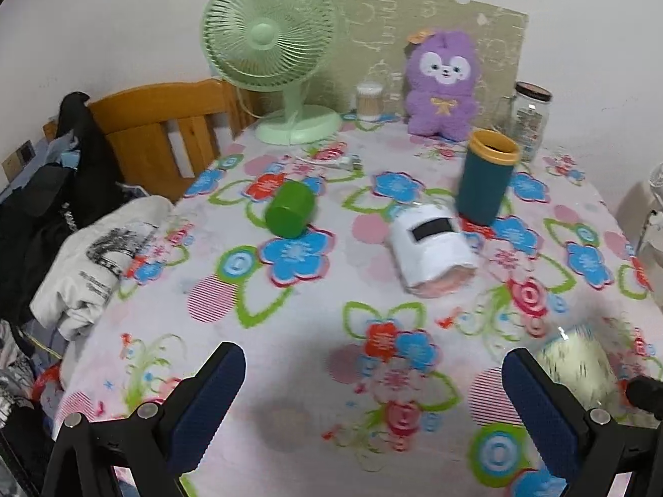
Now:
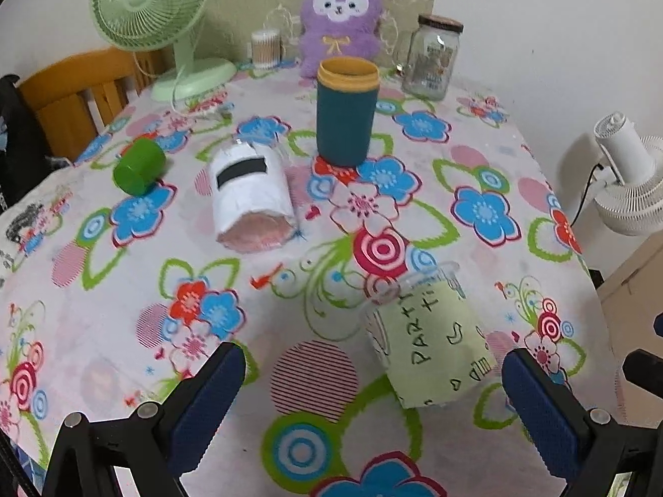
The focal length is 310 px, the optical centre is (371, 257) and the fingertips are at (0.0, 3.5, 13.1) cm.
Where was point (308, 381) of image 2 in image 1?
[497, 398]
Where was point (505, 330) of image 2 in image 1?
[613, 352]
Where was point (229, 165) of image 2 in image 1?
[423, 222]
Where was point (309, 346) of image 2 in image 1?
[494, 372]
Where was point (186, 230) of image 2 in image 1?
[359, 276]
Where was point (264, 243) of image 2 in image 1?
[442, 291]
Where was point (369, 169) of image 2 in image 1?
[500, 227]
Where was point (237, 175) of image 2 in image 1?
[436, 232]
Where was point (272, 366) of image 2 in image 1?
[469, 390]
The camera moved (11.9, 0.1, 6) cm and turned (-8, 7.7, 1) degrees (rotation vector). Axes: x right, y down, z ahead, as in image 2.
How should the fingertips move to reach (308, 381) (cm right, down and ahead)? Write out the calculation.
Same point in image 1: (497, 398)
Lens distortion: too large to triangulate
Depth by eye ≈ 19.4 cm
Right of the camera ≈ -4.2 cm
Down from the camera ≈ 8.3 cm
Offset = (right, down, depth) - fingertips = (-4.2, 8.3, 19.4) - (0.0, 3.5, 13.1) = (-4.2, 4.8, 6.3) cm
Would closing now pinch that exact spot? no
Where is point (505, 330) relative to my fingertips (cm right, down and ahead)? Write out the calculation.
Same point in image 1: (613, 352)
Lens distortion: too large to triangulate
Depth by eye ≈ 23.3 cm
Right of the camera ≈ 11.0 cm
Down from the camera ≈ 6.0 cm
Offset = (right, down, depth) - fingertips = (11.0, 6.0, 23.3) - (0.0, 3.5, 13.1) = (11.0, 2.5, 10.2) cm
Would closing now pinch that exact spot? no
